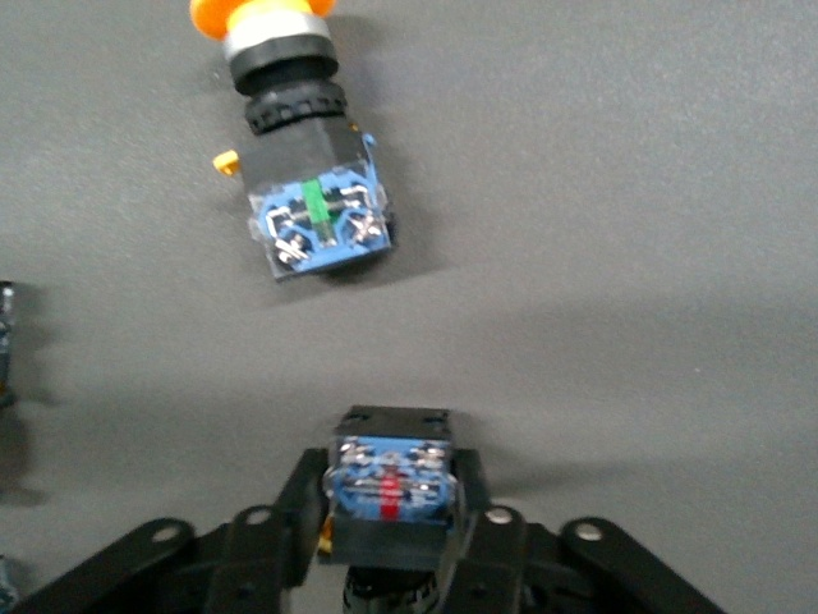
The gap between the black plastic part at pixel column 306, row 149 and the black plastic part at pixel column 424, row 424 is 0.07 m.
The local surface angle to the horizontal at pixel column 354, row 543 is 2 degrees.
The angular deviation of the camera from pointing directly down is 7 degrees.
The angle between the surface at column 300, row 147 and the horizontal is 6 degrees.
